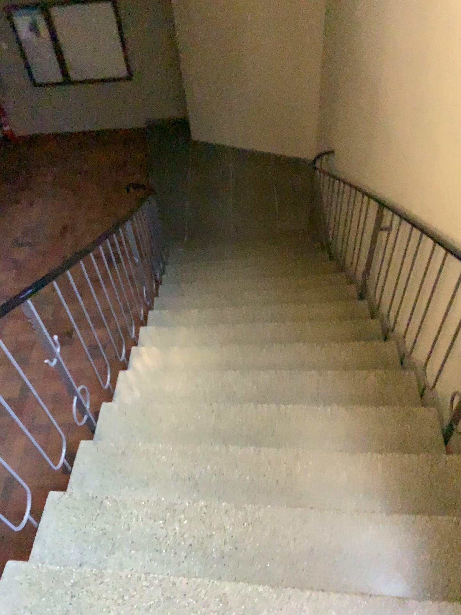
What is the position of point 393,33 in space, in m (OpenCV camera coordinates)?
(0.97, -1.57, 3.00)

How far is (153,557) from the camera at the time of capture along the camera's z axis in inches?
67.1

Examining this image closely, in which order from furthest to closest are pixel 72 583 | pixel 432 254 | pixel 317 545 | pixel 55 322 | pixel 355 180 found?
pixel 355 180 → pixel 432 254 → pixel 55 322 → pixel 317 545 → pixel 72 583

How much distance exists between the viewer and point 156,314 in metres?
3.79

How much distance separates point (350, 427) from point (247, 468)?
55cm

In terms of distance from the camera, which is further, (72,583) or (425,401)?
(425,401)

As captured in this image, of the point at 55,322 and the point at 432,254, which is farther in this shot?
the point at 432,254

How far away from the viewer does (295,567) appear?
5.45 feet

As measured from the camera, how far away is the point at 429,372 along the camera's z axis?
2.53 m

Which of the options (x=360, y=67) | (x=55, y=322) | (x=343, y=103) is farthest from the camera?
(x=343, y=103)

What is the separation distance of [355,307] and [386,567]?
2147 millimetres

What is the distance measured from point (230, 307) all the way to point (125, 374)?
3.82 feet

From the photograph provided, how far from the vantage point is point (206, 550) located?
1.72 m

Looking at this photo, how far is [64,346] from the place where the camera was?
215cm

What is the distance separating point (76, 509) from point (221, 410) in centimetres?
84

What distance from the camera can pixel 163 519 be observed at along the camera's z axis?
185cm

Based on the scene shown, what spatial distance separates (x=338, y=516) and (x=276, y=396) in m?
0.86

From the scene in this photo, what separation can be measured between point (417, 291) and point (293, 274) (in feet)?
5.58

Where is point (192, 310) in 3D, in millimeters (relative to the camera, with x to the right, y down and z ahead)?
(-280, 66, 3830)

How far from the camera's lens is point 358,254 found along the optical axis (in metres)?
4.05

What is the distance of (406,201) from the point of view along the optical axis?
2.99 meters

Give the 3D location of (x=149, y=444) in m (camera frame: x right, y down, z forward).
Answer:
(-0.36, 0.64, 2.27)

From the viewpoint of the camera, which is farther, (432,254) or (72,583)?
(432,254)
